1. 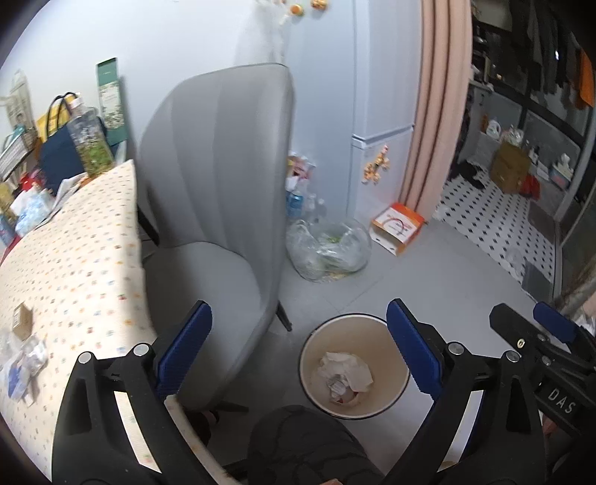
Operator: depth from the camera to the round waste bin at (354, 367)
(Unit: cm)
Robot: ~58.9 cm
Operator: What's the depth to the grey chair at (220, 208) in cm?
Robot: ~54.9 cm
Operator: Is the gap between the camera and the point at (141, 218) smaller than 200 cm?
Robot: yes
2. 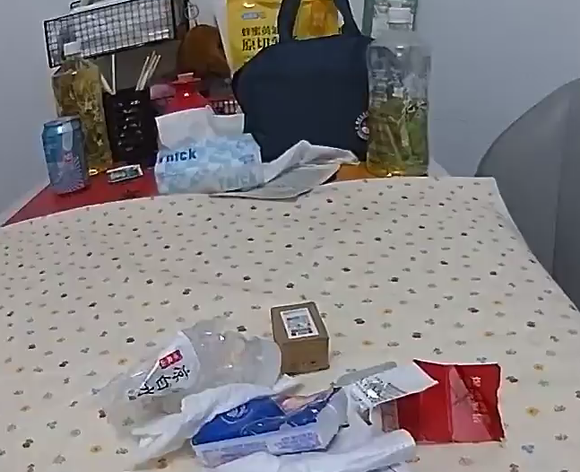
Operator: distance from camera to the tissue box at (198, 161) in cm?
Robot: ~69.2 cm
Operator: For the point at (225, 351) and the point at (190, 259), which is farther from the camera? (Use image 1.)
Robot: the point at (190, 259)
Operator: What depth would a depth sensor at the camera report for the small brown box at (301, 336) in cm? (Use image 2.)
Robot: ~34.3 cm
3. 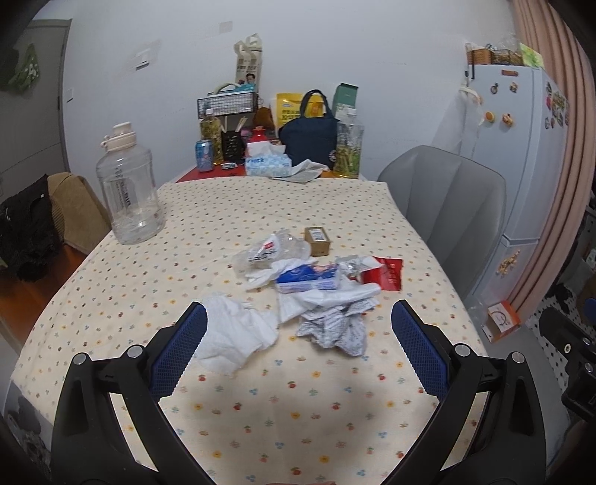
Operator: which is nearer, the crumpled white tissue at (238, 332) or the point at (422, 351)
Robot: the point at (422, 351)
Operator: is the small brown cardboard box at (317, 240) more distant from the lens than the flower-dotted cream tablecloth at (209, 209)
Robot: no
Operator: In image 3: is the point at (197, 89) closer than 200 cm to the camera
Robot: yes
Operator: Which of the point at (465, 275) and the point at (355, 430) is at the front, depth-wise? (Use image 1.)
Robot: the point at (355, 430)
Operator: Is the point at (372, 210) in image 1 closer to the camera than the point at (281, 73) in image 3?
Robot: no
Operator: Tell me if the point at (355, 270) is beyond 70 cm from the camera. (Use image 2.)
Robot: no
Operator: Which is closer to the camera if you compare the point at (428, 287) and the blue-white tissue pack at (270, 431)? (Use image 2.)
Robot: the blue-white tissue pack at (270, 431)
